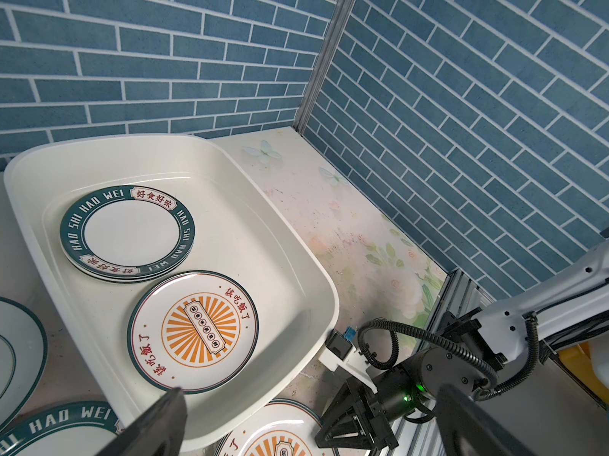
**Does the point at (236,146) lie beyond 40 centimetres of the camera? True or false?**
true

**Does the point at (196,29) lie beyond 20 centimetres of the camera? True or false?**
true

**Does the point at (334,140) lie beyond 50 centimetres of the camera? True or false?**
true

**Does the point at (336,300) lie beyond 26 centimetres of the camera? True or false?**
true

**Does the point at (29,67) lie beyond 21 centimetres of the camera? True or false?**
true

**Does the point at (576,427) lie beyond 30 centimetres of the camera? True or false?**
true

